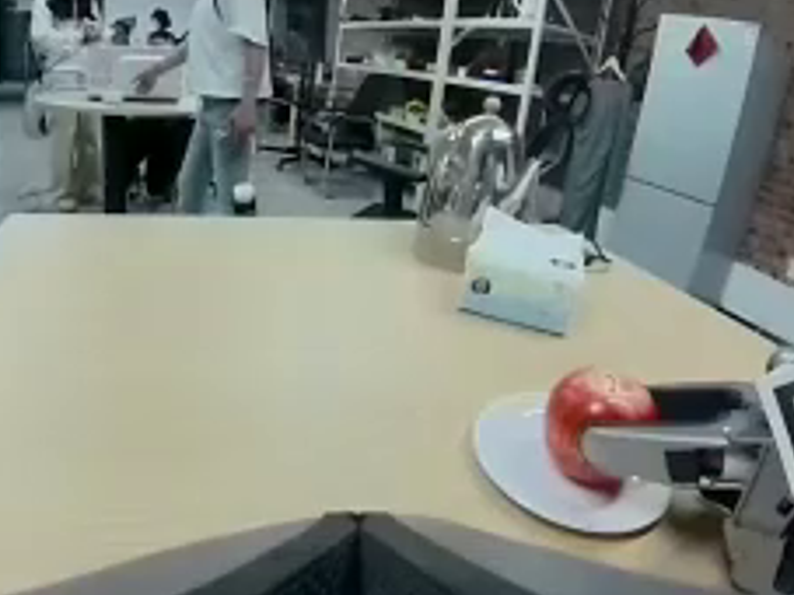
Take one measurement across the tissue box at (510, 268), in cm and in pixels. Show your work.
Physical size ≈ 12.7 cm
Opposite edges: (466, 256), (577, 287)
Size in the image = √((577 - 466)² + (287 - 256)²) = 115 px
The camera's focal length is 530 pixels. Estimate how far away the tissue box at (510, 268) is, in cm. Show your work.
Depth = focal length × physical size / size in the image = 530 × 12.7 / 115 = 58.5 cm
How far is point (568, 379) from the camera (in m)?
0.34
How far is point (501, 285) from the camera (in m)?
0.57
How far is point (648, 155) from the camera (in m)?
2.40
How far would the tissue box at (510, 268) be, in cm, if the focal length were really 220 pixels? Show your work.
Depth = focal length × physical size / size in the image = 220 × 12.7 / 115 = 24.3 cm
